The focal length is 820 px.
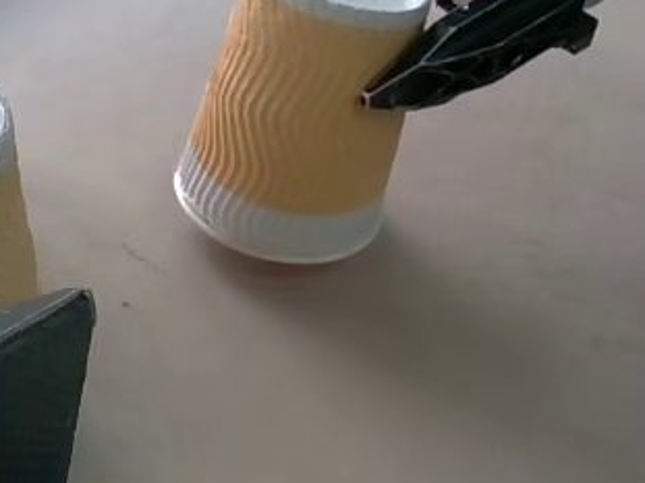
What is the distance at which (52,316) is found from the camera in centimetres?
8.9

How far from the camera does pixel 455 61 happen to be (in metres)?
0.241

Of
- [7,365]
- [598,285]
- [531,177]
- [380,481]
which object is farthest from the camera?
[531,177]

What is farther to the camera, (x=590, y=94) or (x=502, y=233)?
(x=590, y=94)

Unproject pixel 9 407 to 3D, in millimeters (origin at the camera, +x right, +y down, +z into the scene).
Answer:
(-29, 15, 74)

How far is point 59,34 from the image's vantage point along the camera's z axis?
36.7cm

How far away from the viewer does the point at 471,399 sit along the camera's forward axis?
247 mm

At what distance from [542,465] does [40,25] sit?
28.6 cm

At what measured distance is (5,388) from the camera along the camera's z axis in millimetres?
73

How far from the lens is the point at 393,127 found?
0.857 ft

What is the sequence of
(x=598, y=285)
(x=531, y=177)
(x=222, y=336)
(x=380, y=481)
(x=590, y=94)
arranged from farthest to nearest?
(x=590, y=94)
(x=531, y=177)
(x=598, y=285)
(x=222, y=336)
(x=380, y=481)

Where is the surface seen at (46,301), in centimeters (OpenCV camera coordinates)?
(-3.1, 0.7, 9.3)

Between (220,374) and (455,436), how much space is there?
70 mm

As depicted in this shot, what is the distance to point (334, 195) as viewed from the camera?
26.2 cm

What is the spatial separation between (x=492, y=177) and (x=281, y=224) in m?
0.121

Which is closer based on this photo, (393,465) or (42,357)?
(42,357)

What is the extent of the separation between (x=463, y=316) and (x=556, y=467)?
0.061 meters

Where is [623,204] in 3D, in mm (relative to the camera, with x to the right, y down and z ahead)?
(129, -16, 352)

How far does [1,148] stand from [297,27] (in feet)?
0.327

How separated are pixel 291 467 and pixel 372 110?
107 mm

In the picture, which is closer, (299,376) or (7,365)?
(7,365)

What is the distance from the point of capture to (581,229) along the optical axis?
0.330 m

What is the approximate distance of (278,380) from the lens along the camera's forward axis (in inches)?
9.30
